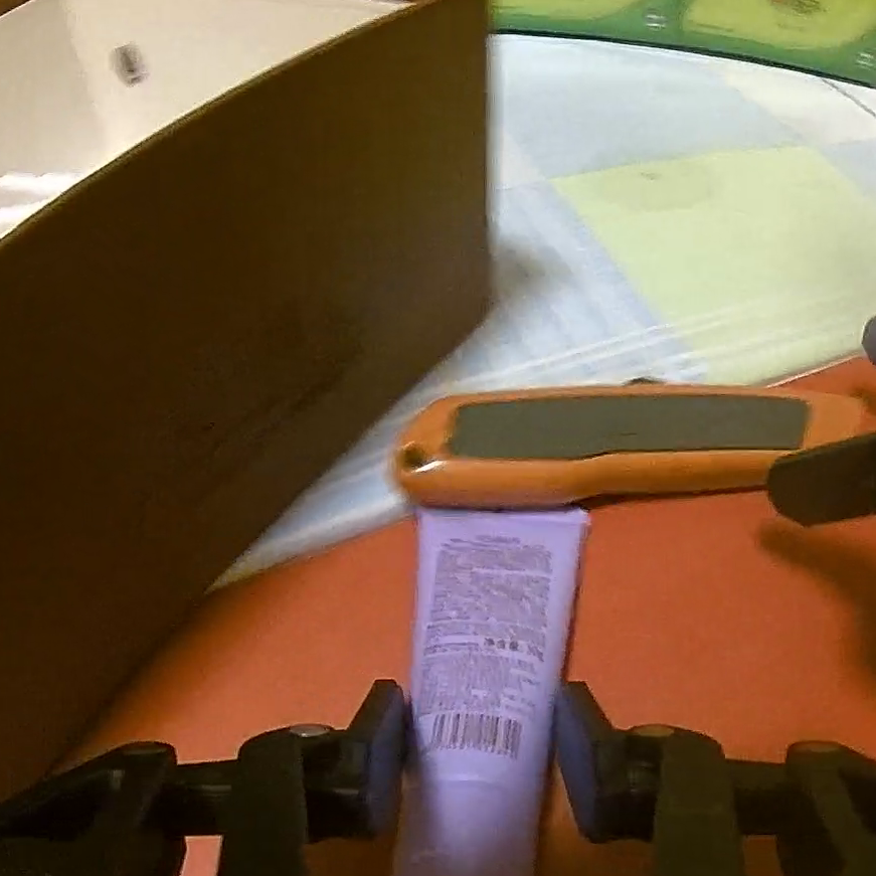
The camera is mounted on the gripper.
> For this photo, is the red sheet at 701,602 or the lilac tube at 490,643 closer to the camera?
I'd say the lilac tube.
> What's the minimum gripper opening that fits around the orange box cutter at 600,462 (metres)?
Something like 0.032 metres.
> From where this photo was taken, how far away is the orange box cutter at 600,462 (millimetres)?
About 195 millimetres from the camera.
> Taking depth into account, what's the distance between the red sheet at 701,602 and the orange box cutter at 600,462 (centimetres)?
I'd say 4.6 centimetres.
